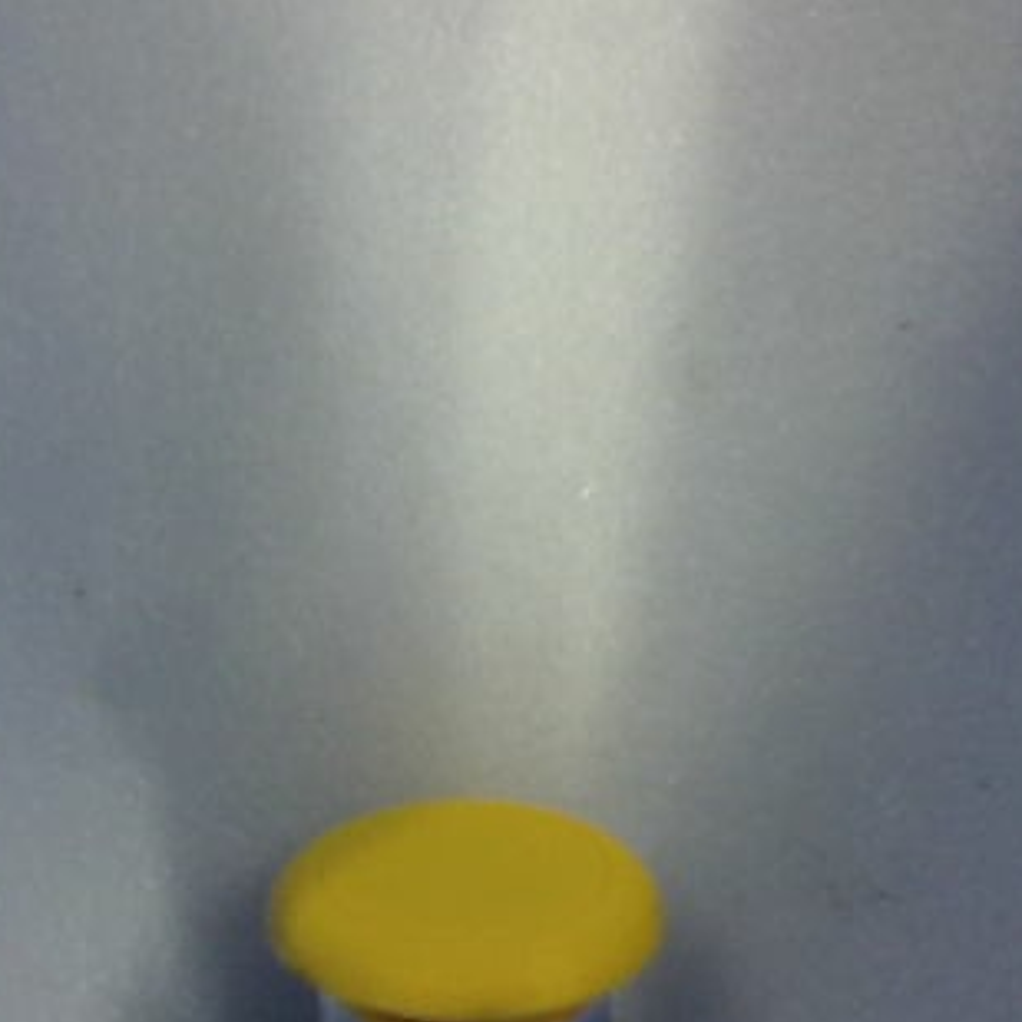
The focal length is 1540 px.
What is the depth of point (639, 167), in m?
0.160
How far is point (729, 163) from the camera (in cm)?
16.1
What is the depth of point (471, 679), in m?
0.170
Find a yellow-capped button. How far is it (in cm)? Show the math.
Position in the image: (461, 917)
Opposite edges: (272, 921), (659, 921)
Size in pixels = 659 - 272 = 387 px
True size: about 4.1 cm
Depth = focal length * true size / size in pixels = 1540 * 4.1 / 387 = 16.3 cm
